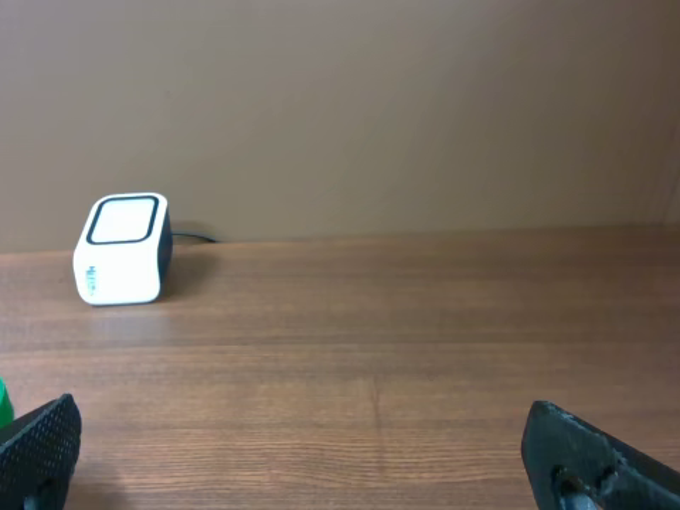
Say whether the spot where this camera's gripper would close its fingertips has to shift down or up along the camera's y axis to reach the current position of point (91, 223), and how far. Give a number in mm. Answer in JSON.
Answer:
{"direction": "up", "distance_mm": 71}

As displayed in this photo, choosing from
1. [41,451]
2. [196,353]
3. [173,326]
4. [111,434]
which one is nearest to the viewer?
[41,451]

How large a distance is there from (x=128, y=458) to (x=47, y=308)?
0.258 m

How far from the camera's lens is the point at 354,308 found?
0.482 meters

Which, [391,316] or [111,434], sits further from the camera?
[391,316]

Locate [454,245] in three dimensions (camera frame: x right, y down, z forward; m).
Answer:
(0.148, -0.012, 0.616)

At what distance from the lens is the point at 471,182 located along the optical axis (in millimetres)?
628

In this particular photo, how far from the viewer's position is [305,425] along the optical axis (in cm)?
33.7

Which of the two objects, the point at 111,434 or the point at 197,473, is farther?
the point at 111,434

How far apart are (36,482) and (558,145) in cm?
66.2

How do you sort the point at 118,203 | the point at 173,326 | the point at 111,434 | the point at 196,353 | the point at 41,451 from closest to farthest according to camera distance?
the point at 41,451 → the point at 111,434 → the point at 196,353 → the point at 173,326 → the point at 118,203

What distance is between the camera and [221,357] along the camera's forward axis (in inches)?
15.96

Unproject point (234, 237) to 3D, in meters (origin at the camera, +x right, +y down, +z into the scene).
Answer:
(-0.147, -0.025, 0.630)

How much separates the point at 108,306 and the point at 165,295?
0.061 m

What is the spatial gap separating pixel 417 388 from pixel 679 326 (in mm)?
274

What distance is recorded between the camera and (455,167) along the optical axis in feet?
2.023

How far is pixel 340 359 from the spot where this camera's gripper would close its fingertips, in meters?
0.316

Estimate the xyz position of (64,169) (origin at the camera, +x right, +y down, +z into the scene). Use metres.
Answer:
(-0.356, -0.111, 0.564)

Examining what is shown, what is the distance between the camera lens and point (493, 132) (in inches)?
23.65

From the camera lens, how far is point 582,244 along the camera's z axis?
62.0 centimetres

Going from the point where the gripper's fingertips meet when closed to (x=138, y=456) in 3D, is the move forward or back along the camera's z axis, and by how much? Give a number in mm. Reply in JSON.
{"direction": "forward", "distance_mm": 213}

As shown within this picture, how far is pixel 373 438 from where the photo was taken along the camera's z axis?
32.8 centimetres

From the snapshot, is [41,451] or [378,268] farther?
[378,268]

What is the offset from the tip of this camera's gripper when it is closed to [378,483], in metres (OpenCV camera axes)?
(0.033, 0.111, 0.201)

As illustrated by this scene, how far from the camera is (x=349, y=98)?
1.849 feet

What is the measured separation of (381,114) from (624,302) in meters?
0.338

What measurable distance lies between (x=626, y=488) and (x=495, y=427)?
0.293m
